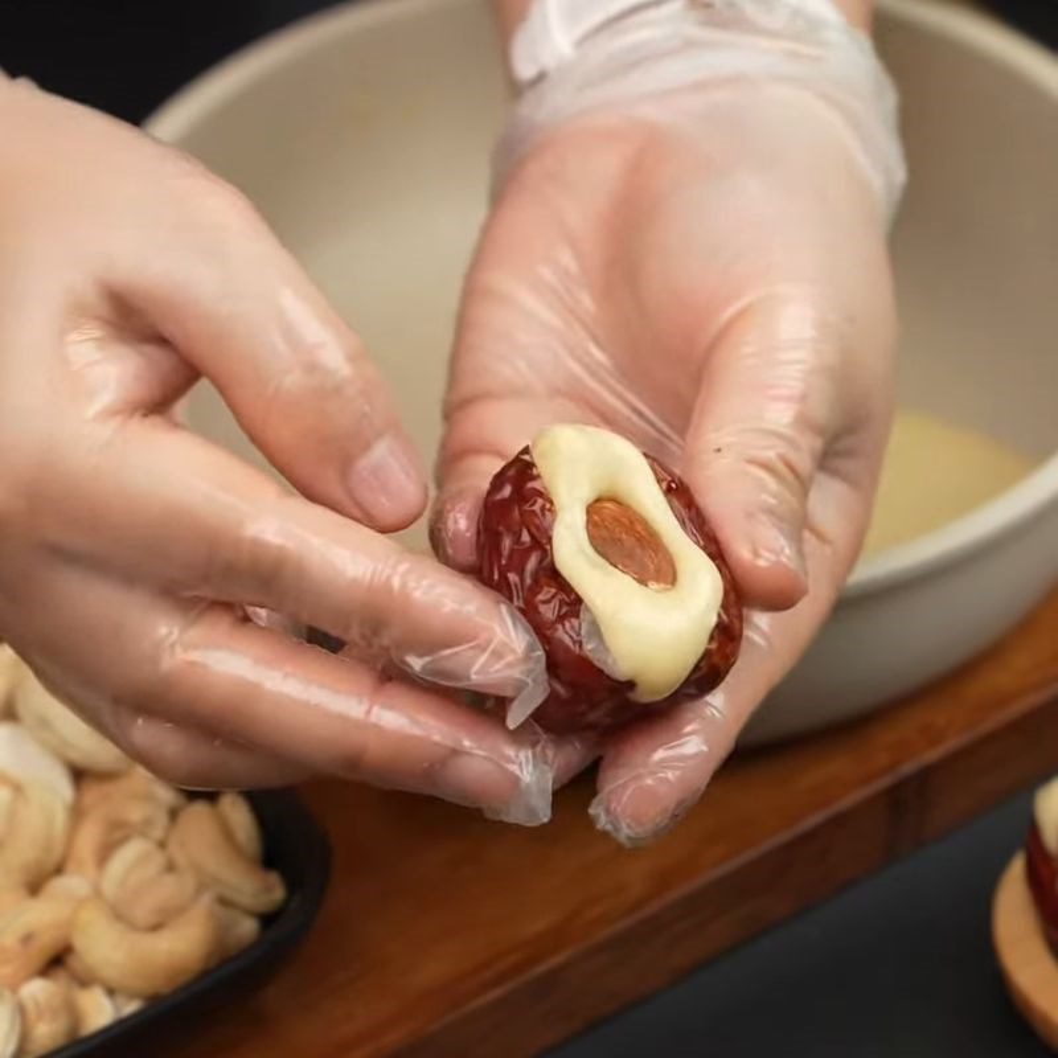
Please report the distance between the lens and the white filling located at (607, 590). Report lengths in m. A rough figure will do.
0.39 m
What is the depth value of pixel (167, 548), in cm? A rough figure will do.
39 cm
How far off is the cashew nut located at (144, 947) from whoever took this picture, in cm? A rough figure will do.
47 cm
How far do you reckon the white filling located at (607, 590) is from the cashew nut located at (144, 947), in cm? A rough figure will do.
13 cm
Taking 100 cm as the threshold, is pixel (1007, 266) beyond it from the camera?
No
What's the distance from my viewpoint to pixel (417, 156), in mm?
653 mm
